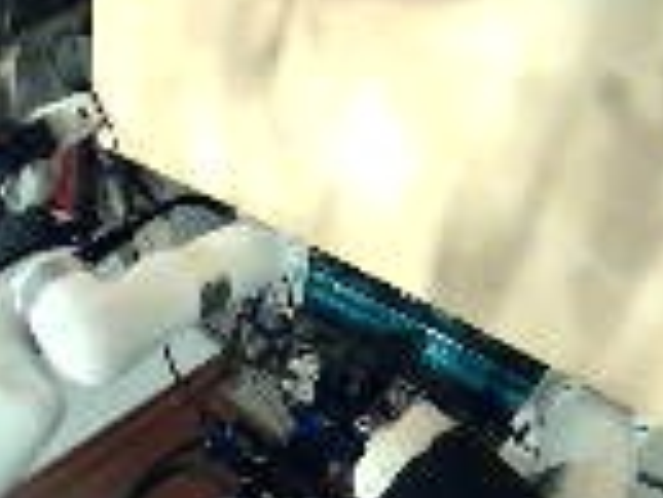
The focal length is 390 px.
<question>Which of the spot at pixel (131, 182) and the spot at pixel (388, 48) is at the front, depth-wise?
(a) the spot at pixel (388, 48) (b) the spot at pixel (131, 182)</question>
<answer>(a) the spot at pixel (388, 48)</answer>
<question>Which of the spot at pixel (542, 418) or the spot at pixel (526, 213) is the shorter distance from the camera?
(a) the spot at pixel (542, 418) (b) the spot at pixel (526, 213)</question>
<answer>(b) the spot at pixel (526, 213)</answer>
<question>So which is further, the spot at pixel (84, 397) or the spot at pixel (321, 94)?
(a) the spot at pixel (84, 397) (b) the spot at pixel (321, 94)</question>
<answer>(a) the spot at pixel (84, 397)</answer>
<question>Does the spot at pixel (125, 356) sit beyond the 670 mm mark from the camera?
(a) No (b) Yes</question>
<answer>(a) No</answer>
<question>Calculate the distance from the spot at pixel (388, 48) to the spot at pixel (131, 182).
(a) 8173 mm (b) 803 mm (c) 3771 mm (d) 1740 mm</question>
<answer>(d) 1740 mm</answer>
